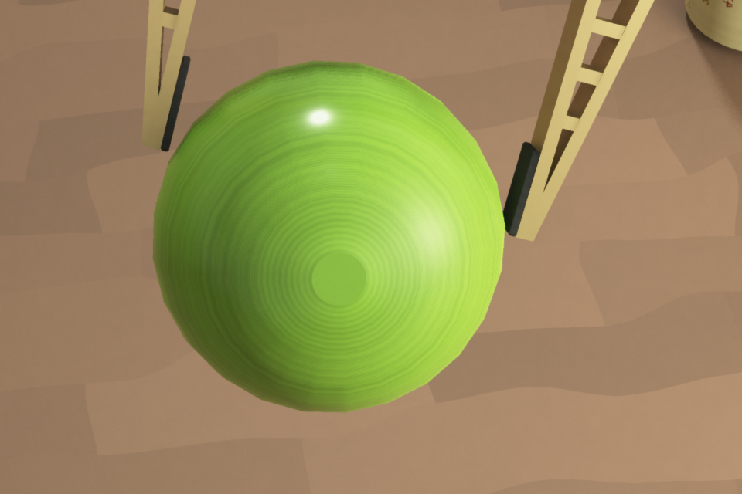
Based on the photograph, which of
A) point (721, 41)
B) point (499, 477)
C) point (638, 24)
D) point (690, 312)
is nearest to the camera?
point (638, 24)

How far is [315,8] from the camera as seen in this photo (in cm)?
77.7

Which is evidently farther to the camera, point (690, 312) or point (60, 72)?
point (60, 72)

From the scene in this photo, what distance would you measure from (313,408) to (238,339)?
2.9 cm

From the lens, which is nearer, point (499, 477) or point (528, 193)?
point (528, 193)

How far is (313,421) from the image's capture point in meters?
0.618

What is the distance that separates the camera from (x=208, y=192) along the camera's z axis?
0.347 metres

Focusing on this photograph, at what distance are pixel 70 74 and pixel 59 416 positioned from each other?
0.642 feet

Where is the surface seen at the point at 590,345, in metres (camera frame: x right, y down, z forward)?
(0.087, 0.039, 0.636)

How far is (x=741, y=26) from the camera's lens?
2.375 ft

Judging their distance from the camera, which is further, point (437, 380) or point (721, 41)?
point (721, 41)

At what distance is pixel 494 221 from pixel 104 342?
32.0cm

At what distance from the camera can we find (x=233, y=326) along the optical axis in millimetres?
348

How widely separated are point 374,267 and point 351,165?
2.2 cm

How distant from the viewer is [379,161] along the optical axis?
1.123 feet

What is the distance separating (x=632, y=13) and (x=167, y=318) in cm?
33.1

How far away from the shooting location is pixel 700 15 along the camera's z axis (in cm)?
73.9

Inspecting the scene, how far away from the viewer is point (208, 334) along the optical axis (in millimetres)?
355

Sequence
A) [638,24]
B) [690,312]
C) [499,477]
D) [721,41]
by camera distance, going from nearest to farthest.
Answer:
1. [638,24]
2. [499,477]
3. [690,312]
4. [721,41]

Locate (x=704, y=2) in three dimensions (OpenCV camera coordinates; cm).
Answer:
(15.1, -11.1, 73.1)

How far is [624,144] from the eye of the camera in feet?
2.320

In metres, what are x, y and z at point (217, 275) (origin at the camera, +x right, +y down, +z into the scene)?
(-0.033, 0.006, 0.345)

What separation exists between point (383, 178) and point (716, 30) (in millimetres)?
430
